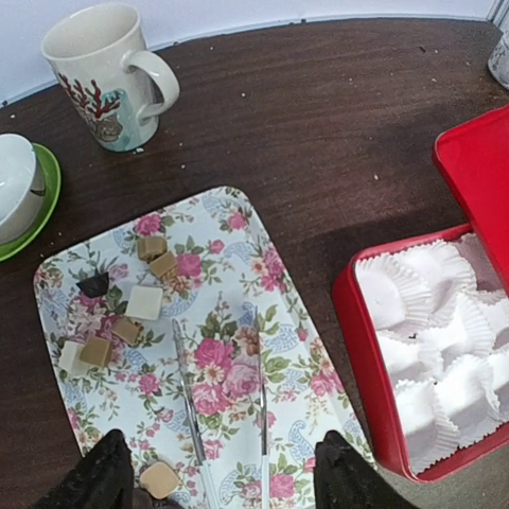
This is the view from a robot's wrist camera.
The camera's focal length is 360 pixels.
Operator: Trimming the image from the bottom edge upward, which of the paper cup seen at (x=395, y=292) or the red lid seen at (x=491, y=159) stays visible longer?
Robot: The red lid
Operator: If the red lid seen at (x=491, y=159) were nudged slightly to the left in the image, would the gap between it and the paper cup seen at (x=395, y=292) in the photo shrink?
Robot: Yes
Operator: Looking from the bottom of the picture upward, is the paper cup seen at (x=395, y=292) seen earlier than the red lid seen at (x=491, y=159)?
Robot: Yes
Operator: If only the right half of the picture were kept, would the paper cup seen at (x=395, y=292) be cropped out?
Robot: No
